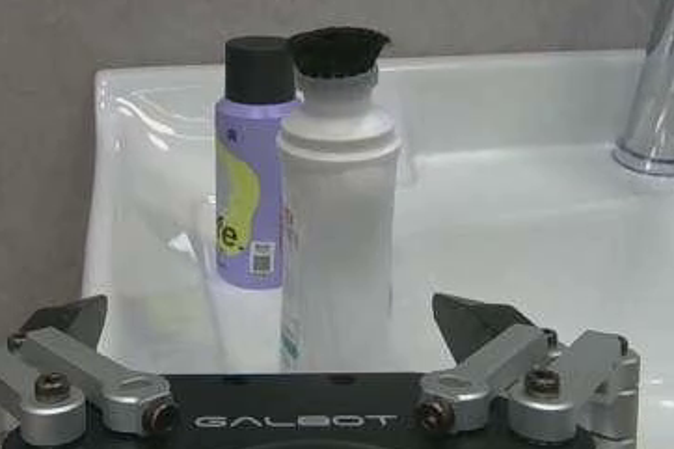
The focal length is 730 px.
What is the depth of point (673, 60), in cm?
48.1
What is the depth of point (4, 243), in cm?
53.6
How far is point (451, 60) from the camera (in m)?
0.526
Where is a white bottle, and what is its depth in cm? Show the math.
Pixel: (341, 226)
Edges: (283, 199), (393, 199)
Size in pixels = 393 - 283 = 110 px
Actual size ≈ 3.5 cm
Distance from the camera = focal length * actual size / size in pixels = 730 * 3.5 / 110 = 23.2 cm
